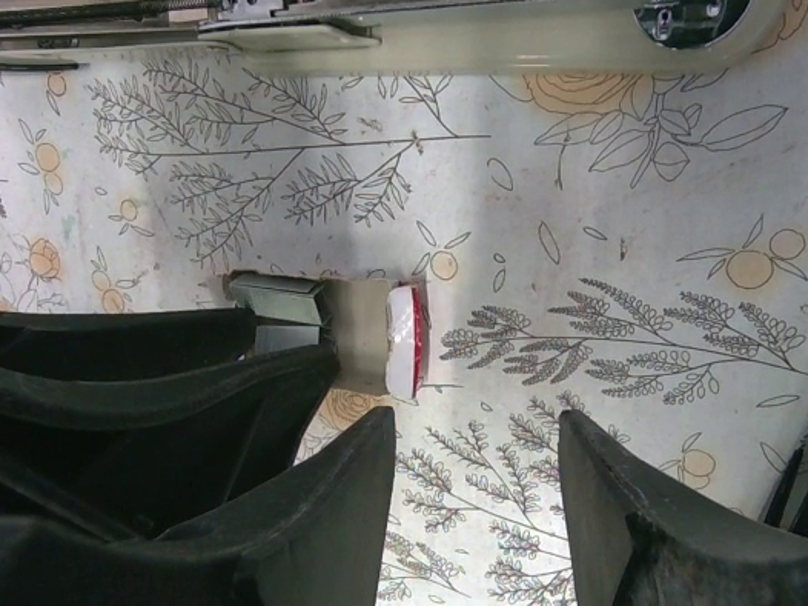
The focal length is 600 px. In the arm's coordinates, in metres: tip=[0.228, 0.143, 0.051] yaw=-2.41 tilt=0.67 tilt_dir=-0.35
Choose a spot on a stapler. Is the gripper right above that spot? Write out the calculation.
Stapler: at (311, 23)
Spot straight below the gripper: (529, 367)
Error right in the picture ≈ -0.053 m
Error up in the picture ≈ 0.097 m
Picture right, in the arm's axes = (cos(yaw), sin(yaw)) = (cos(-2.41), sin(-2.41)) = (-0.744, -0.668)
Picture up, in the arm's axes = (-sin(yaw), cos(yaw)) = (0.668, -0.744)
Move = error right × picture right + error up × picture up = -0.053 × (-0.744, -0.668) + 0.097 × (0.668, -0.744) = (0.104, -0.037) m
Target = tip + move = (0.228, 0.143) + (0.104, -0.037) = (0.332, 0.106) m
Length of the move = √(0.104² + (-0.037)²) = 0.110 m
Lined up (within 0.02 m)? 0.110 ≥ 0.02, so no
